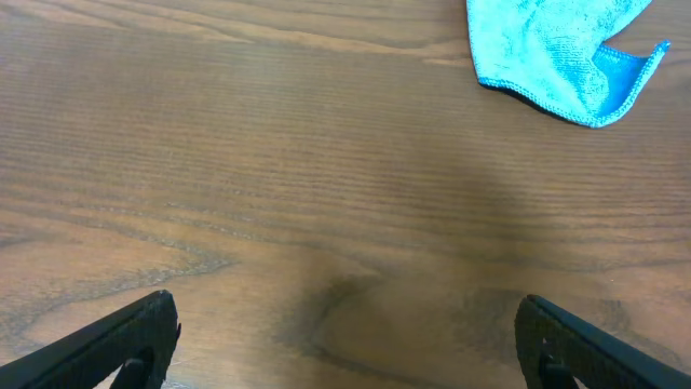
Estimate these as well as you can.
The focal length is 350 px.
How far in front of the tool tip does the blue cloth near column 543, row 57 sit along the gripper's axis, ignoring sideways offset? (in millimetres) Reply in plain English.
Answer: About 225 mm, forward only.
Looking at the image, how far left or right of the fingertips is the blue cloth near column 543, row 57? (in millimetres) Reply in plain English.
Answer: My estimate is 159 mm right.
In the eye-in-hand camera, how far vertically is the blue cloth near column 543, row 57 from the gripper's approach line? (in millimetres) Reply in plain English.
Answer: Approximately 54 mm up.
